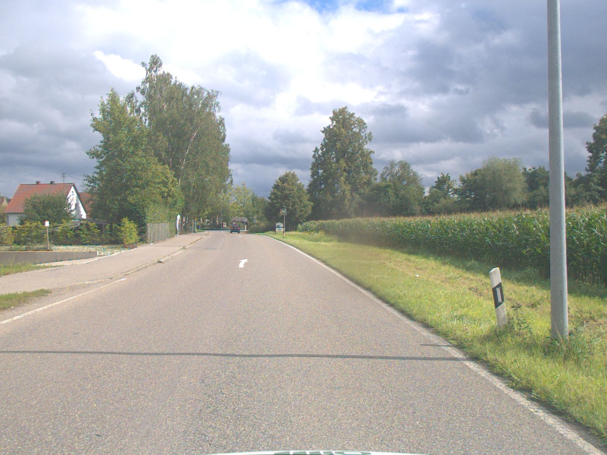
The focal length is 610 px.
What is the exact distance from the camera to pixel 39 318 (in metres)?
9.94

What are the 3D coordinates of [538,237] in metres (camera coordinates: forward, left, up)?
(19.76, -7.52, -0.31)

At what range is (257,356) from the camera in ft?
23.7

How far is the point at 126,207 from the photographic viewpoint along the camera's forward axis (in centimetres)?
3826

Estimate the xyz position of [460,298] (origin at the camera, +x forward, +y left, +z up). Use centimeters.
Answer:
(1275, -325, -139)

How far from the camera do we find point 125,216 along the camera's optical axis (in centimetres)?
4081

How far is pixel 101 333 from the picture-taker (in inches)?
342

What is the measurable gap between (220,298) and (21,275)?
9.10m

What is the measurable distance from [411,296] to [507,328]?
4.39 m

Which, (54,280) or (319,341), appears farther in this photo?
(54,280)

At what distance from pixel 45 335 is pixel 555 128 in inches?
279

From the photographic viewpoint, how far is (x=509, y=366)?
658 centimetres

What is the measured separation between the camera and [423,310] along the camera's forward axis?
10.3m

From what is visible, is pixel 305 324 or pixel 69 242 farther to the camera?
pixel 69 242

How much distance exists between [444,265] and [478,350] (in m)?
16.8

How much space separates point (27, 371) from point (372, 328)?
4.91 metres

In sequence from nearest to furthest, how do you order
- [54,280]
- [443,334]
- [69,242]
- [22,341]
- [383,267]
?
[22,341] → [443,334] → [54,280] → [383,267] → [69,242]

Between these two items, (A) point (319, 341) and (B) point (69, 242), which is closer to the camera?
(A) point (319, 341)

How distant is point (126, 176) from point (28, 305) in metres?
29.5

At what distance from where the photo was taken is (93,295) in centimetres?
1326

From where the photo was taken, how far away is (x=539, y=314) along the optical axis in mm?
11585

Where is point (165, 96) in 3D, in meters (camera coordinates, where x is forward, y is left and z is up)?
(65.99, 14.88, 13.48)

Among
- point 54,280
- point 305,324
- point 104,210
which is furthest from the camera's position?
point 104,210
